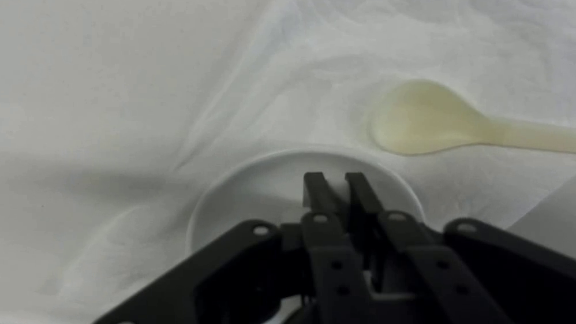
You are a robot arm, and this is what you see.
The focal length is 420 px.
[INFO] farther from lens, the point at (212, 82) or the point at (157, 216): The point at (157, 216)
[INFO] nearer the camera, the point at (222, 162) or the point at (471, 304): The point at (471, 304)
[INFO] closest to lens, the point at (463, 235) or the point at (167, 205): The point at (463, 235)
[INFO] the point at (396, 198) distance from viewpoint: 21.0 cm
[INFO] distance the point at (471, 304) to the point at (396, 198): 12.3 cm
